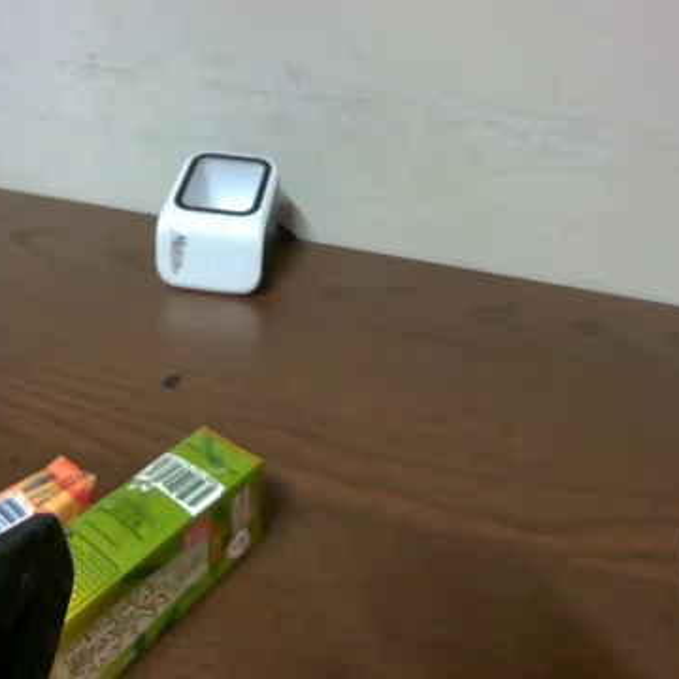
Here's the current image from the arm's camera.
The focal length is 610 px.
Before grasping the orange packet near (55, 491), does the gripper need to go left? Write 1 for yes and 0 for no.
1
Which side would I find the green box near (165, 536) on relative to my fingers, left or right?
left
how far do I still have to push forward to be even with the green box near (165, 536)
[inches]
4.0
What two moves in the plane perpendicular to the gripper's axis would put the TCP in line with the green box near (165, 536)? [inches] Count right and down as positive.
[-3.0, 3.6]
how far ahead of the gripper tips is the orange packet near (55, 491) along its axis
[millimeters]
122
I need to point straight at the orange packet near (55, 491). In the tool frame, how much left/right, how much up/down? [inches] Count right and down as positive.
[-4.9, 3.3]
